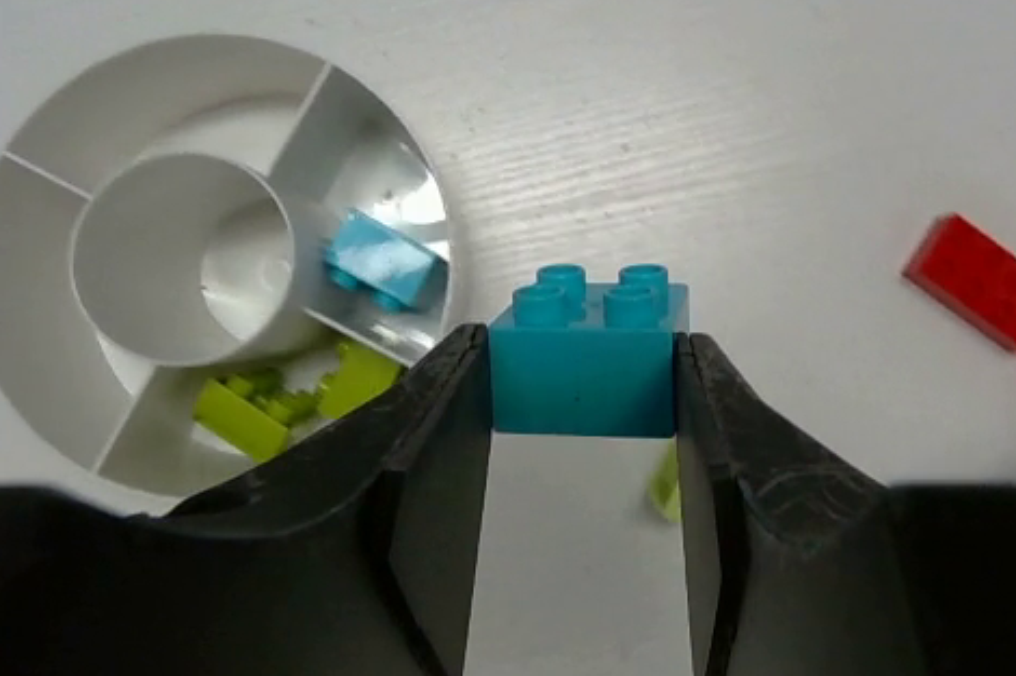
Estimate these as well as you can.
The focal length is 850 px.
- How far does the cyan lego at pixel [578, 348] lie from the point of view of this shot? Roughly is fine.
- Roughly 14 centimeters
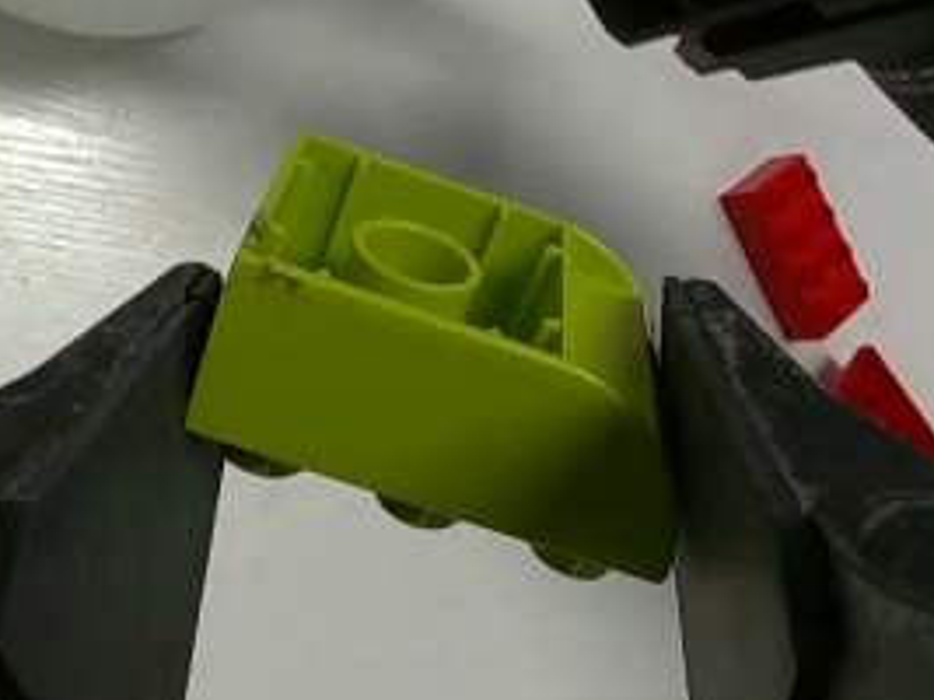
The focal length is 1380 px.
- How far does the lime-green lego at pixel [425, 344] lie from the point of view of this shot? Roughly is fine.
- Roughly 12 centimeters
